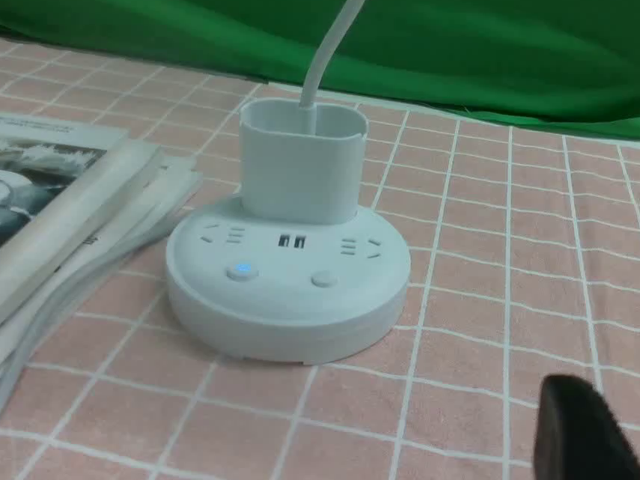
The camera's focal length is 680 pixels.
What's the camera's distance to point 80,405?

I'd estimate 305 mm.

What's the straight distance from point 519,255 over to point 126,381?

About 248 mm.

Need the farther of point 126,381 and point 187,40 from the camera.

Point 187,40, it's more distant.

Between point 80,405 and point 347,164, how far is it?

Close to 177 mm.

